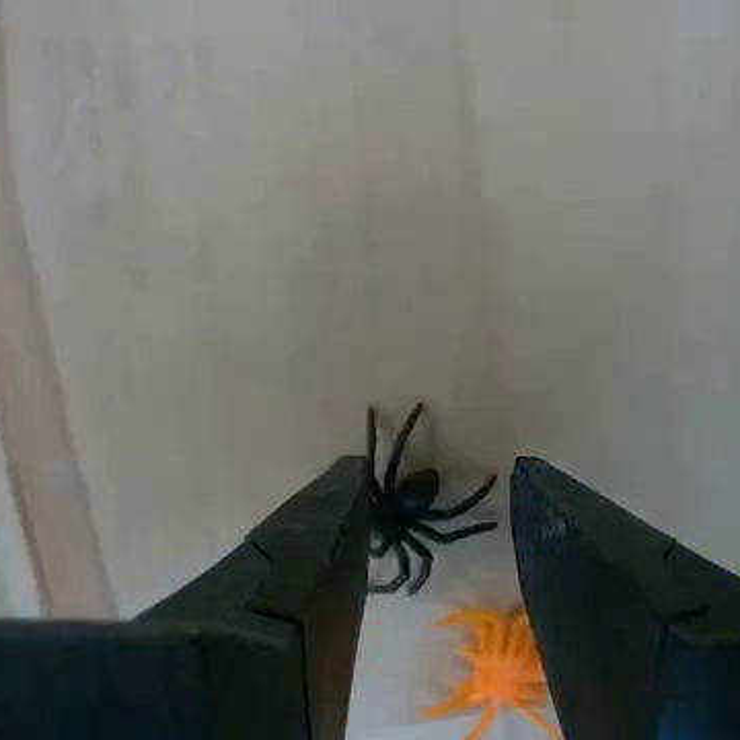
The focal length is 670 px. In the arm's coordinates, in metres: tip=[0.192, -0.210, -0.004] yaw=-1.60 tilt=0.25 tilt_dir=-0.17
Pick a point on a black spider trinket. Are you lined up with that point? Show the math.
Black spider trinket: at (414, 510)
Spot straight below the gripper: (439, 472)
Error right in the picture ≈ -0.005 m
Error up in the picture ≈ -0.007 m
Picture right, in the arm's axes = (cos(yaw), sin(yaw)) = (cos(-1.60), sin(-1.60)) = (-0.029, -1.000)
Picture up, in the arm's axes = (-sin(yaw), cos(yaw)) = (1.000, -0.029)
Move = error right × picture right + error up × picture up = -0.005 × (-0.029, -1.000) + (-0.007) × (1.000, -0.029) = (-0.007, 0.005) m
Goal = tip + move = (0.192, -0.210) + (-0.007, 0.005) = (0.185, -0.205) m
Length of the move = √((-0.007)² + 0.005²) = 0.009 m
Lined up (within 0.02 m)? 0.009 < 0.02, so yes
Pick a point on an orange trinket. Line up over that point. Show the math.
Orange trinket: at (496, 662)
Spot straight below the gripper: (439, 472)
Error right in the picture ≈ 0.011 m
Error up in the picture ≈ -0.039 m
Picture right, in the arm's axes = (cos(yaw), sin(yaw)) = (cos(-1.60), sin(-1.60)) = (-0.029, -1.000)
Picture up, in the arm's axes = (-sin(yaw), cos(yaw)) = (1.000, -0.029)
Move = error right × picture right + error up × picture up = 0.011 × (-0.029, -1.000) + (-0.039) × (1.000, -0.029) = (-0.039, -0.010) m
Goal = tip + move = (0.192, -0.210) + (-0.039, -0.010) = (0.153, -0.220) m
Length of the move = √((-0.039)² + (-0.010)²) = 0.040 m
Lined up already (within 0.02 m)? 0.040 ≥ 0.02, so no
